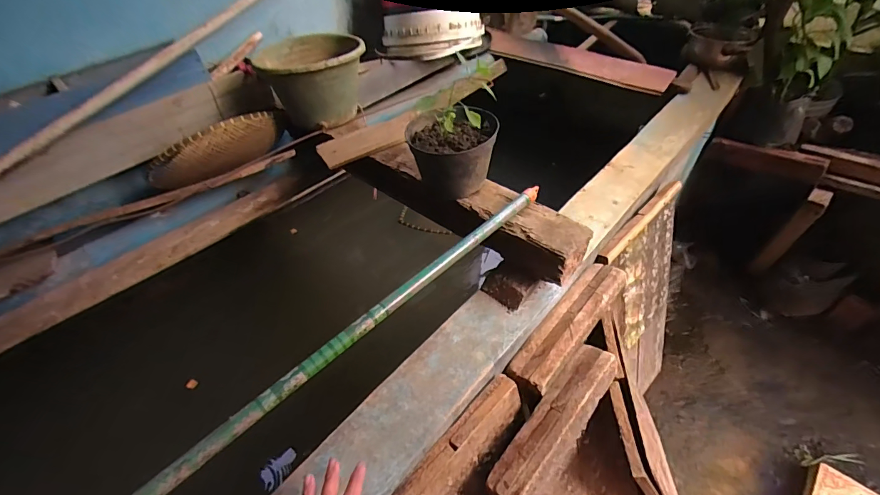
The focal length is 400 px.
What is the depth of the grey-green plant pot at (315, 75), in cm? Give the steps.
Endpoints: (251, 63), (360, 63)
Actual span ≈ 26.3 cm
Span in pixels = 360 - 251 = 109 px
Depth = focal length · actual span / span in pixels = 400 · 26.3 / 109 = 96.5 cm
